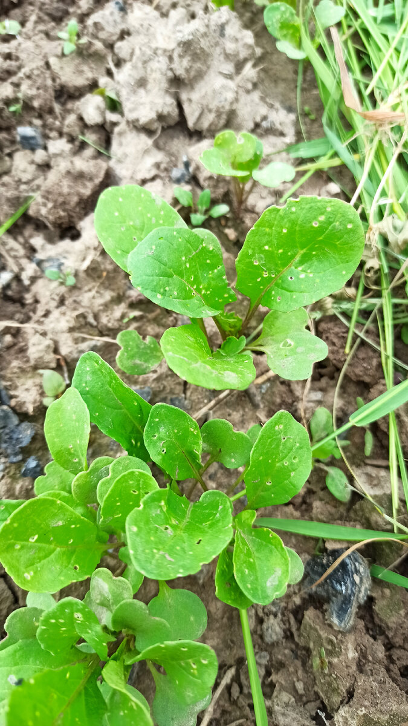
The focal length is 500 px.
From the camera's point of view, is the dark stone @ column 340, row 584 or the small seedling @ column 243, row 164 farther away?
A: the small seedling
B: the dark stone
A
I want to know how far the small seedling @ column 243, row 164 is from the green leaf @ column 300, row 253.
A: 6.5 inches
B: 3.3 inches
B
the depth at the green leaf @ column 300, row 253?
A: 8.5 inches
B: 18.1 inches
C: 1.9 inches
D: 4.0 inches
A
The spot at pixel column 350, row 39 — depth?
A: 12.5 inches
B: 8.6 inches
A
